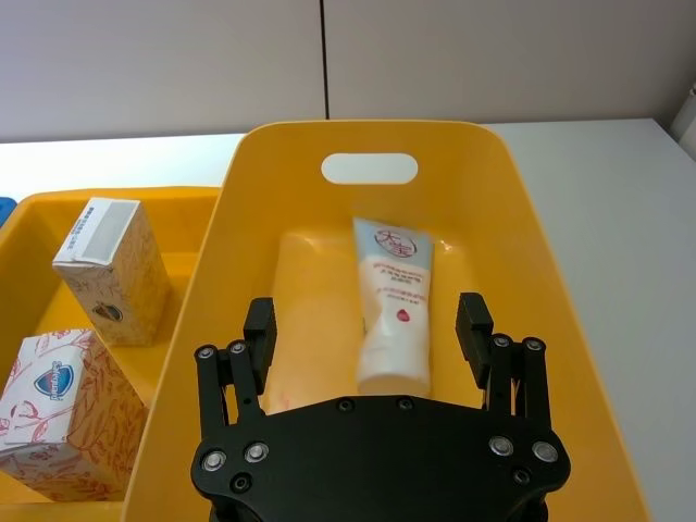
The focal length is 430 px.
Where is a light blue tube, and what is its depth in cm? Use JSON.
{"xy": [394, 305], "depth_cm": 32.4}
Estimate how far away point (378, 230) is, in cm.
39.8
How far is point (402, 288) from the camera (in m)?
0.338
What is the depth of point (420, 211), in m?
0.399
